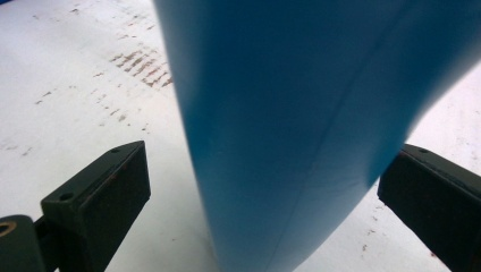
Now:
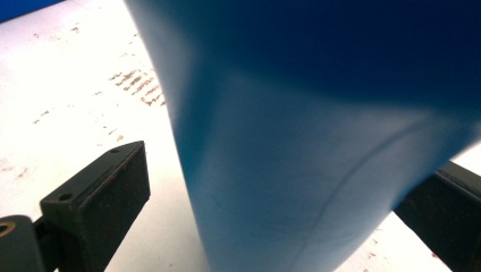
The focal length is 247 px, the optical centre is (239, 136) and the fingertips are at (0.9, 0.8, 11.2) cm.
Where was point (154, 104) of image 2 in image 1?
[156, 85]
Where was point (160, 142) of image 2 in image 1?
[162, 120]
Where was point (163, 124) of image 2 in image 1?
[166, 105]
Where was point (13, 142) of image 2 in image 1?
[16, 121]
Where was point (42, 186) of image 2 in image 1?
[45, 164]
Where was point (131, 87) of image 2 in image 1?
[132, 69]
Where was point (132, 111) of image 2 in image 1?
[133, 92]
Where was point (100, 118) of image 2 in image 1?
[102, 99]
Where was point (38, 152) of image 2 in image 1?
[41, 132]
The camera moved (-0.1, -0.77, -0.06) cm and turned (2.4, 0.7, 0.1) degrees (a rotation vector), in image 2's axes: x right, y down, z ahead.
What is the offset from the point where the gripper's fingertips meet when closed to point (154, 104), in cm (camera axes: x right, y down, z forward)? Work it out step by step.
Same point in image 1: (156, 85)
Lens distortion: small
With the camera's turn undone = (156, 85) rotated by (-2.4, -0.7, -0.1) degrees = (153, 96)
Shift in y = 96 - 104 = -8 px, too small to triangulate
Depth by eye ≈ 22.3 cm
Right of the camera = (x - centre x) * depth / focal length = (154 - 239) * 22.3 / 247 = -7.7 cm
Down from the camera = (y - centre y) * depth / focal length = (104 - 136) * 22.3 / 247 = -2.9 cm
From the fingertips = (right, down, depth) - fingertips = (-7.7, -2.9, 22.3) - (0.9, 0.8, 11.2) = (-8.6, -3.7, 11.1) cm
Between the fingers? no
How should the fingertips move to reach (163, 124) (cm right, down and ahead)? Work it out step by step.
Same point in image 1: (166, 105)
Lens distortion: small
With the camera's turn undone = (166, 105) rotated by (-2.4, -0.7, -0.1) degrees = (163, 115)
Shift in y = 115 - 124 = -9 px, too small to triangulate
Depth by eye ≈ 21.0 cm
Right of the camera = (x - centre x) * depth / focal length = (163 - 239) * 21.0 / 247 = -6.5 cm
Down from the camera = (y - centre y) * depth / focal length = (124 - 136) * 21.0 / 247 = -1.0 cm
From the fingertips = (right, down, depth) - fingertips = (-6.5, -1.0, 21.0) - (0.9, 0.8, 11.2) = (-7.4, -1.8, 9.8) cm
Between the fingers? no
